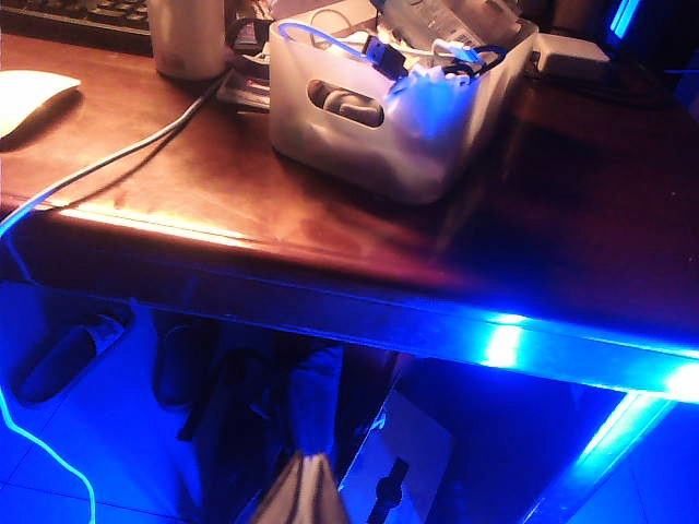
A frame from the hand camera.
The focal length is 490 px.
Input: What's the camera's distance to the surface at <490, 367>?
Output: 35.1 centimeters
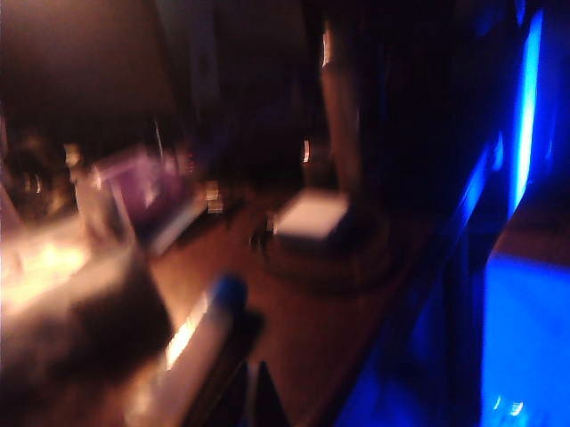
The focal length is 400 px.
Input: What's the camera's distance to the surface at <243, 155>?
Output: 84.3 centimeters
